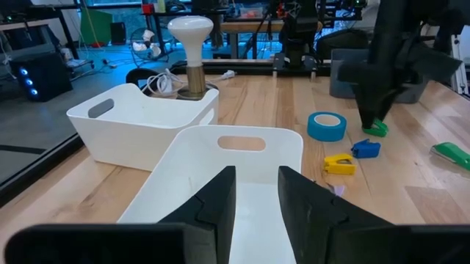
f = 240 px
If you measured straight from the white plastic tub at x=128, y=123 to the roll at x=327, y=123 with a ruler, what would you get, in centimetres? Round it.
30 centimetres
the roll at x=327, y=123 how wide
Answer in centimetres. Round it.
6 centimetres
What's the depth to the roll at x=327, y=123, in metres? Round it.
0.40 metres
